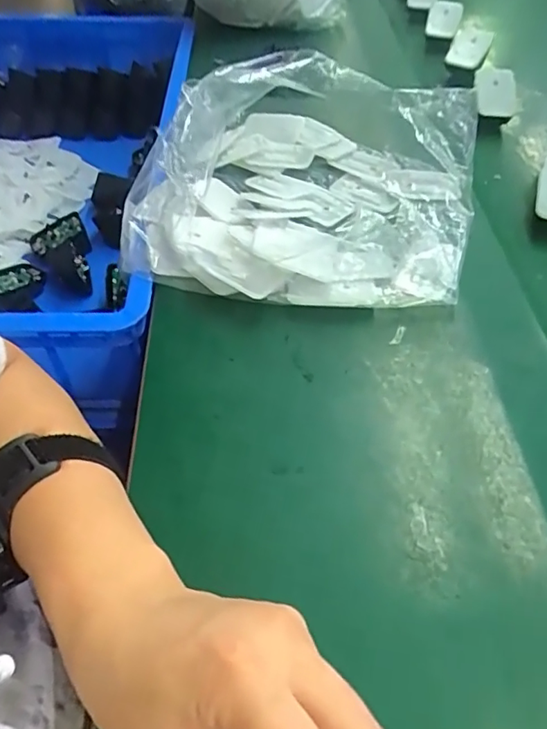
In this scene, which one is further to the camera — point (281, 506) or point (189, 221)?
point (189, 221)

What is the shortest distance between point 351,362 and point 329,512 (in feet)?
0.369

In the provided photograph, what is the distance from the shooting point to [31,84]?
72.6 centimetres

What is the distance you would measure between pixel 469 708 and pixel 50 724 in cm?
20.7

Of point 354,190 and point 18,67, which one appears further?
point 18,67

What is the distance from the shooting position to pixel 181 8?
2.434ft

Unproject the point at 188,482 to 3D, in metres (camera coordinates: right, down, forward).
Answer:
(-0.055, 0.076, 0.347)

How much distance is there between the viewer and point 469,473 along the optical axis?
1.071 ft

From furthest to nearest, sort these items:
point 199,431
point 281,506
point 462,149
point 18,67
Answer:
point 18,67
point 462,149
point 199,431
point 281,506

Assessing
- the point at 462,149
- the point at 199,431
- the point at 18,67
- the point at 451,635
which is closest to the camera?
the point at 451,635

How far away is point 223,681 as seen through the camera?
0.158 metres

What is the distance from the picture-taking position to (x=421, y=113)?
469 millimetres

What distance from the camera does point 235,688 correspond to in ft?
0.512

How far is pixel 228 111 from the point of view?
0.476 meters

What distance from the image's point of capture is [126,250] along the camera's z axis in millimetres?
450

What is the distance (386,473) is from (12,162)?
64.4 cm

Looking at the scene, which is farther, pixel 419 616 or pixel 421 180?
pixel 421 180

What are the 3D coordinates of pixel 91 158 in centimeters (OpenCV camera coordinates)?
(-25.6, -29.1, 75.7)

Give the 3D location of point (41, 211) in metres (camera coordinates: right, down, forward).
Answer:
(-0.291, -0.192, 0.675)

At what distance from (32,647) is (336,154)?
46.8cm

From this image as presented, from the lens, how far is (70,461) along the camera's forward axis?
264 millimetres

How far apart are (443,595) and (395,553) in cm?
3.2

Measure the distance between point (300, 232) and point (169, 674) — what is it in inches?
13.76
